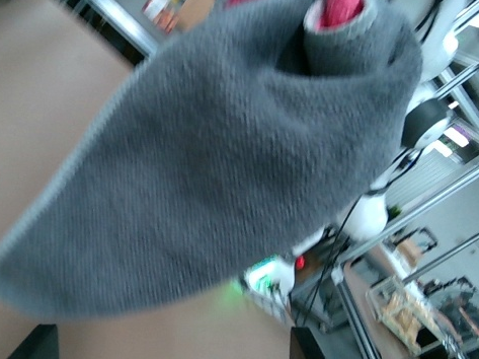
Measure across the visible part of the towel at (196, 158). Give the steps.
Real size ≈ 10.0 cm
Edge pixels: (121, 87), (290, 248)
Apparent size = √((290 − 121)² + (248 − 87)²) = 233 px
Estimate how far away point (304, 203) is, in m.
0.163
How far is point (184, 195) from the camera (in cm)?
16.4
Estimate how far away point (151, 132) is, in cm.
15.8
